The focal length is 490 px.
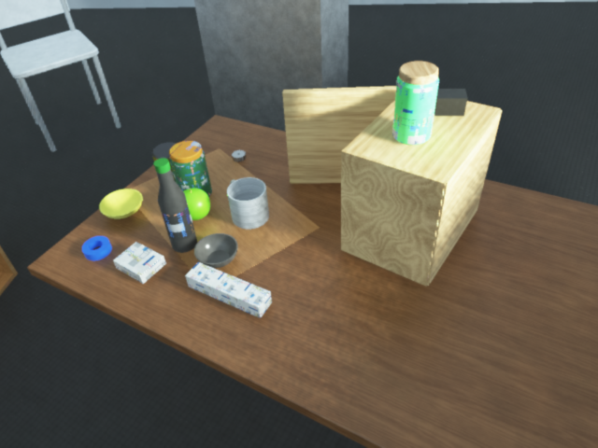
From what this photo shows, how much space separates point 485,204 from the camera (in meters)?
1.19

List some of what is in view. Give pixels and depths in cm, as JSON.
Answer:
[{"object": "bowl", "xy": [216, 250], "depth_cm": 111.6}, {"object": "jar", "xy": [190, 166], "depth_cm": 117.2}]

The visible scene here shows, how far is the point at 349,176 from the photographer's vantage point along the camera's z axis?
956mm

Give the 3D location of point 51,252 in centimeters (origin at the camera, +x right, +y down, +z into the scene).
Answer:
(-58.7, 6.8, 114.7)

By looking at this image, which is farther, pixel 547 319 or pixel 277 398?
pixel 547 319

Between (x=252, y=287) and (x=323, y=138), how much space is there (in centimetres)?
41.8

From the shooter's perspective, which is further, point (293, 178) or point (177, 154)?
point (293, 178)

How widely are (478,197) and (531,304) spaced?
0.902ft

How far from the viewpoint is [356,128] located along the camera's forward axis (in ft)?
3.83

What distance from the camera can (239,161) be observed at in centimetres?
137.8

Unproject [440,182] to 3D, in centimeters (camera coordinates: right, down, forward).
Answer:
(23.7, -7.0, 84.4)

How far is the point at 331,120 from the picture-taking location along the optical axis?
3.803 ft

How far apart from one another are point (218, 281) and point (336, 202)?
0.38m

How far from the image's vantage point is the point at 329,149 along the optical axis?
1213 millimetres

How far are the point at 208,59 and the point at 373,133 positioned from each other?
1.78 m

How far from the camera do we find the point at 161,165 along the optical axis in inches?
38.63

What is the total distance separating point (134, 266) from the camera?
3.487 feet
